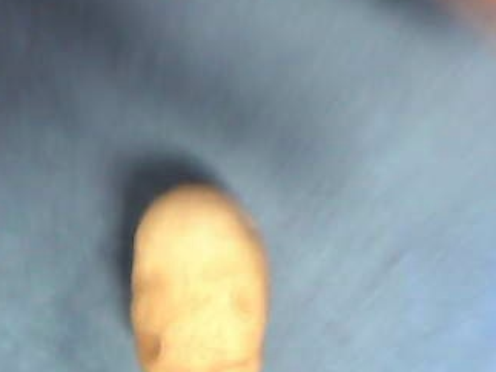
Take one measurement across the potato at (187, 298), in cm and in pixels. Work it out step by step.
Physical size ≈ 5.9 cm
Edges: (131, 298), (267, 298)
Apparent size = 267 − 131 = 136 px
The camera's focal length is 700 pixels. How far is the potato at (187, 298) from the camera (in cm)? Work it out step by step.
Distance from the camera = focal length × physical size / apparent size = 700 × 5.9 / 136 = 30.4 cm
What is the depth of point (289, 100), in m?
0.35
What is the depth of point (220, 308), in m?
0.29
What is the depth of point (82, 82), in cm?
33.9
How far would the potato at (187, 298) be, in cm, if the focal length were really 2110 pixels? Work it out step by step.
Distance from the camera = focal length × physical size / apparent size = 2110 × 5.9 / 136 = 91.5 cm
